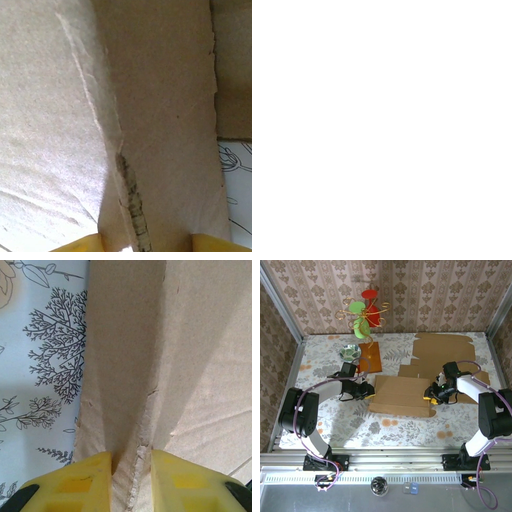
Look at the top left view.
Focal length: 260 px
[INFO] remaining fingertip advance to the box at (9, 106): 3.8 cm
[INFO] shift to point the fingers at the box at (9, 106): Left: 5.8 cm / up: 4.0 cm
